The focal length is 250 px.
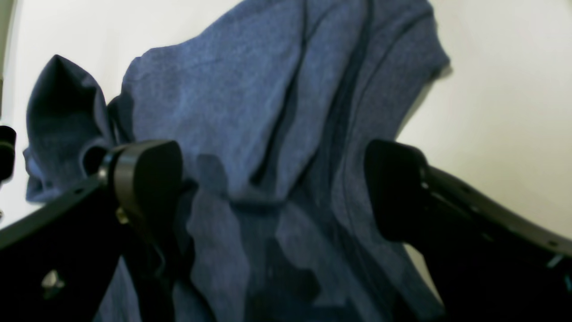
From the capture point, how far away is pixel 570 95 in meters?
0.087

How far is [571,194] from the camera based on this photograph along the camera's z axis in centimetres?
8.6

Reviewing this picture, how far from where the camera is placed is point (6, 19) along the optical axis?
33.9 cm
